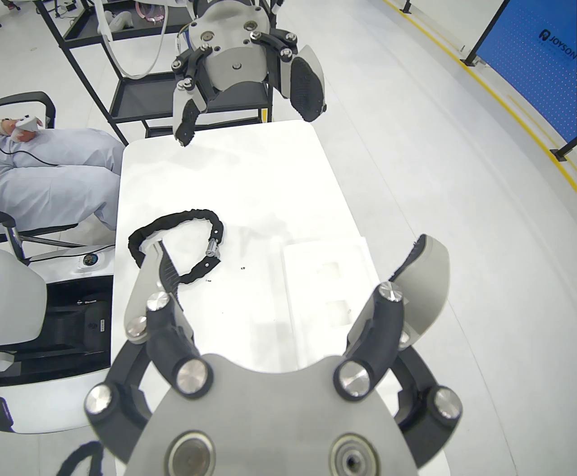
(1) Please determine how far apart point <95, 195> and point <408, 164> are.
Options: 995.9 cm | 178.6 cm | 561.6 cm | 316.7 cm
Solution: 178.6 cm
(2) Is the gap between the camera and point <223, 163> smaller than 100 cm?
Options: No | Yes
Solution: Yes
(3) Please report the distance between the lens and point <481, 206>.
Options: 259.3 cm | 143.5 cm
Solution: 143.5 cm
